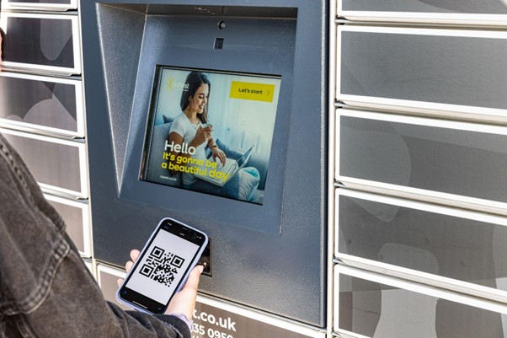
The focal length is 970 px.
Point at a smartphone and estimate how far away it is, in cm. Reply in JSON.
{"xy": [162, 266], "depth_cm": 159.5}
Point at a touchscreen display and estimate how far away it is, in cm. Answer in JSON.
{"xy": [211, 131], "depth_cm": 163.3}
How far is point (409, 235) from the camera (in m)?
1.439
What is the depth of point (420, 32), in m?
1.382
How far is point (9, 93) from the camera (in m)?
1.870
